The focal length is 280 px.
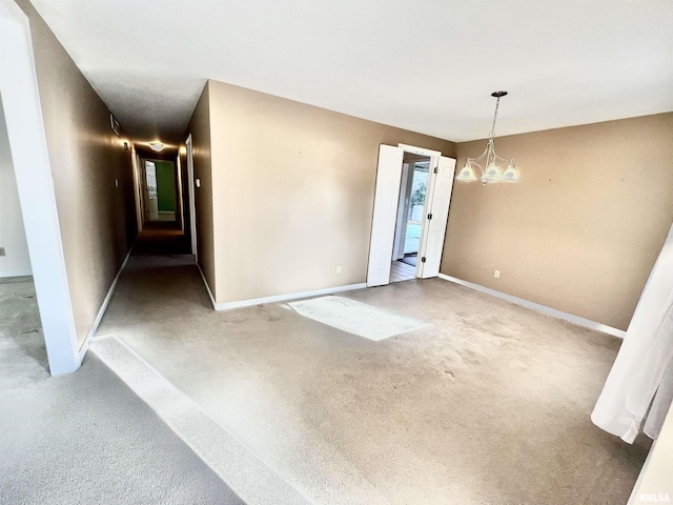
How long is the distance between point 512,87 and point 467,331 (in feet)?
7.90

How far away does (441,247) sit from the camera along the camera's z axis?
511cm

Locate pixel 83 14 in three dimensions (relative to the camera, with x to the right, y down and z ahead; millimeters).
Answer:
(-1602, -1509, 1757)

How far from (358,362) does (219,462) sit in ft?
4.04

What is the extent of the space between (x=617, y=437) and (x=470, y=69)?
2750 millimetres

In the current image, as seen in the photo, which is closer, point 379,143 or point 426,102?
point 426,102

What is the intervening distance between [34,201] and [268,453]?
6.81ft

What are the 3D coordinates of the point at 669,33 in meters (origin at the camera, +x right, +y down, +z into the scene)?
(1.90, -1.25, 1.58)

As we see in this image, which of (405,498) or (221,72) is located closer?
(405,498)

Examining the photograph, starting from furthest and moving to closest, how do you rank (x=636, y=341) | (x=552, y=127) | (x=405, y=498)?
(x=552, y=127) > (x=636, y=341) > (x=405, y=498)

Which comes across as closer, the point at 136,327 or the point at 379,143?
the point at 136,327

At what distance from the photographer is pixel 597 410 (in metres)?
1.78

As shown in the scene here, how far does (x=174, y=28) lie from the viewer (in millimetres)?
1860

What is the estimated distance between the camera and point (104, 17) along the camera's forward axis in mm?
1775

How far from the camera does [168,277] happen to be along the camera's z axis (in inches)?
165

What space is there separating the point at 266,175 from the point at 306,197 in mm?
566

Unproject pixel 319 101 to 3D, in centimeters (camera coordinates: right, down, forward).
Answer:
(-20, -171, 315)

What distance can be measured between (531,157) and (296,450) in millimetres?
4421

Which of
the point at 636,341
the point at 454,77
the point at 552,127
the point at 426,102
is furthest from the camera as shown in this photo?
the point at 552,127

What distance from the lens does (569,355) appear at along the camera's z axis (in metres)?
2.73

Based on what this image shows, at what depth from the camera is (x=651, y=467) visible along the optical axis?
0.89m

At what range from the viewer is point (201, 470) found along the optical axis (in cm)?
136

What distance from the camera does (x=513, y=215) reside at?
405cm
